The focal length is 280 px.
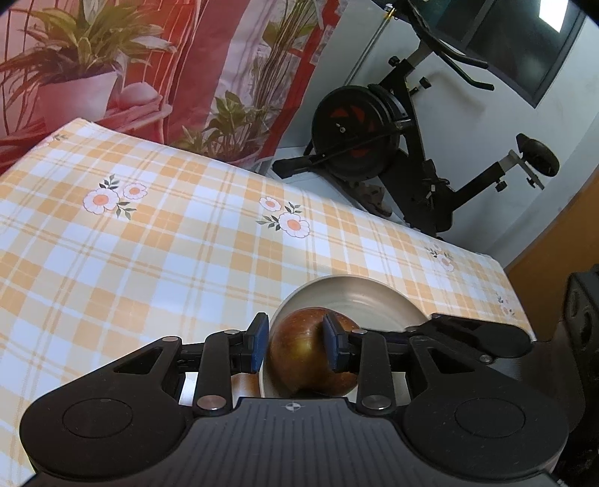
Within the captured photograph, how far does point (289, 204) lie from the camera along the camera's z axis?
34.4 centimetres

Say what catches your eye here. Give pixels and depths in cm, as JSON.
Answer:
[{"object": "black exercise bike", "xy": [382, 139], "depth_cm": 113.1}]

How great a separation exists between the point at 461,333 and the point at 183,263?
0.227 m

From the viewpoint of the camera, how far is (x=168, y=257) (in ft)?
0.741

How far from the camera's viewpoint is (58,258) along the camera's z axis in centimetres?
17.4

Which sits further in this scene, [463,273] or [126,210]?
[463,273]

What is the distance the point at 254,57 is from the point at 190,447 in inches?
28.48

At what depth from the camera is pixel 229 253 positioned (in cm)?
25.6

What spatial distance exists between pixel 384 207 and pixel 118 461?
1493mm

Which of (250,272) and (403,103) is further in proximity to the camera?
(403,103)

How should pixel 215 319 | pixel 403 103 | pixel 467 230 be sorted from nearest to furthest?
pixel 215 319
pixel 403 103
pixel 467 230

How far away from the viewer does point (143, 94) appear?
0.399 metres

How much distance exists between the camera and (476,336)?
6.23 inches

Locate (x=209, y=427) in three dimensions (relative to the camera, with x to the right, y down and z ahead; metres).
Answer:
(-0.018, 0.038, 0.051)

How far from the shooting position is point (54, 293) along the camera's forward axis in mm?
156

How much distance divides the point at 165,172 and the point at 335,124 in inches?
45.57

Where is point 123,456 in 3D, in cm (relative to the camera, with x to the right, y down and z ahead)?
(-3.4, 4.0, 3.7)

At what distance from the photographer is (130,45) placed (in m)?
0.296
